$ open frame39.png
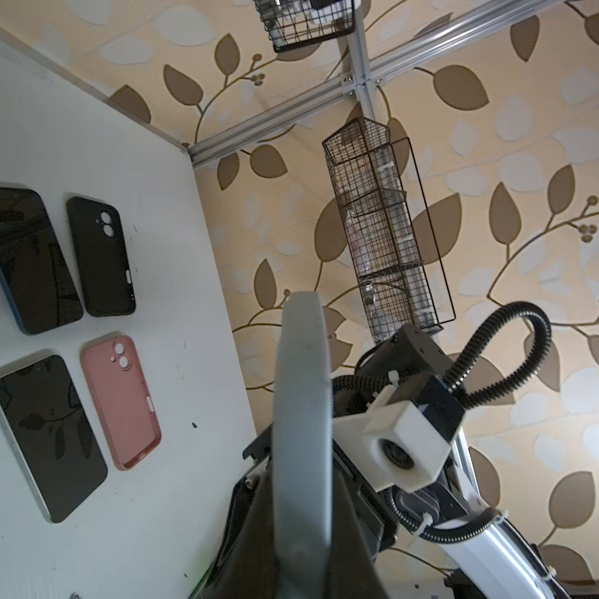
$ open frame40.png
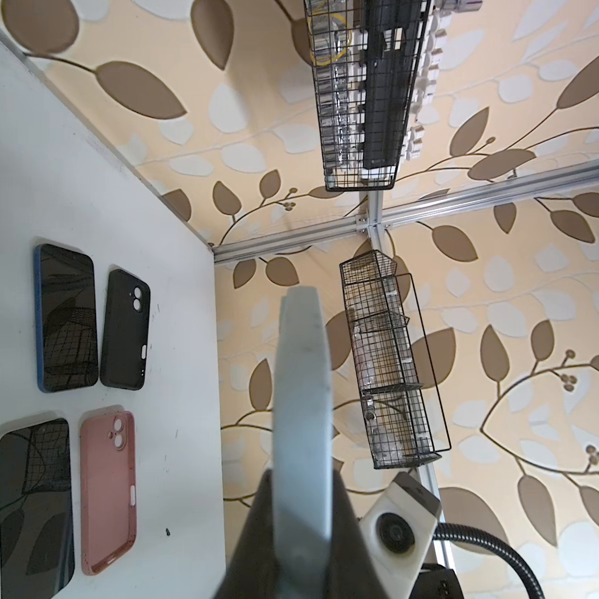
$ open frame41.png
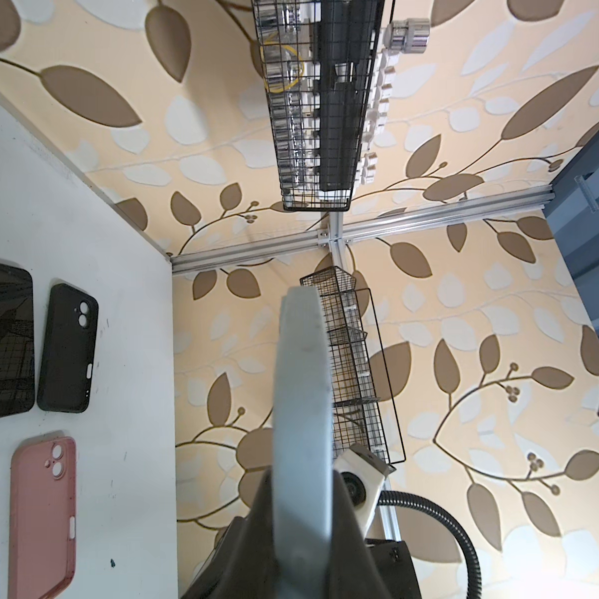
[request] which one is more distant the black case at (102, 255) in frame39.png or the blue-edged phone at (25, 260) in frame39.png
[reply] black case
